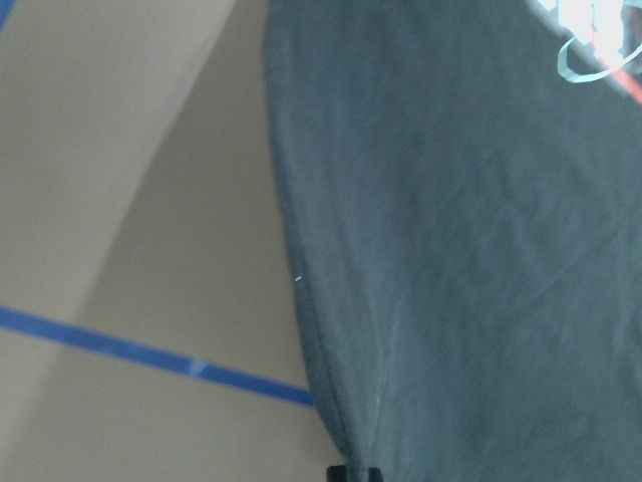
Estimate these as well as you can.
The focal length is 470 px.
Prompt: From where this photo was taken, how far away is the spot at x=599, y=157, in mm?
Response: 360 millimeters

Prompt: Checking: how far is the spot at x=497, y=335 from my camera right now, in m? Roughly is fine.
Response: 0.30 meters

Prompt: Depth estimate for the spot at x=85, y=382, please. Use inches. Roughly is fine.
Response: 9 inches

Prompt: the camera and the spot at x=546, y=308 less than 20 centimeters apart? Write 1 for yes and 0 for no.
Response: 0

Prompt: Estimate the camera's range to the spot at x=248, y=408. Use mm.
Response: 269 millimeters

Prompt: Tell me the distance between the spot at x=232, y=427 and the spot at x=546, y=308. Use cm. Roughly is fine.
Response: 22 centimeters

